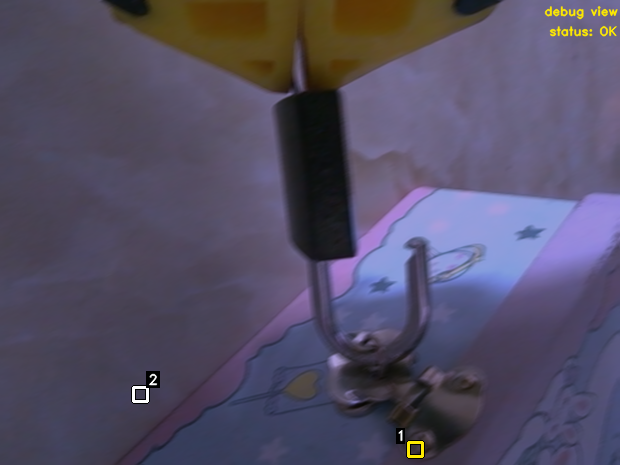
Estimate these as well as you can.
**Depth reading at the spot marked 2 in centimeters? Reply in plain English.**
About 12.1 cm from the camera.

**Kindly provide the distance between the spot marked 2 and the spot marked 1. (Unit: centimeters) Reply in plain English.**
Looks like 7.1 cm.

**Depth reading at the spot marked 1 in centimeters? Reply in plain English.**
That's 9.1 cm.

